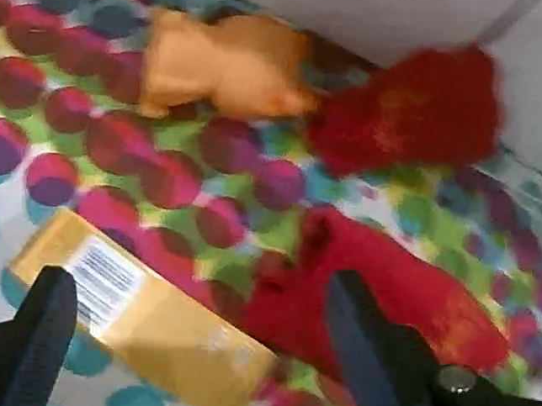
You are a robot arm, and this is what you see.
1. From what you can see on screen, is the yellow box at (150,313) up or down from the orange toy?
down
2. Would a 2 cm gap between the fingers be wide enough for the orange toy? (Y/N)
N
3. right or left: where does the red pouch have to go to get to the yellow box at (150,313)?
left
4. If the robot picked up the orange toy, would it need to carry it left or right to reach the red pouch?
right
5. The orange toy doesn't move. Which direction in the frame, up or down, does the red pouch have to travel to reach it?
up
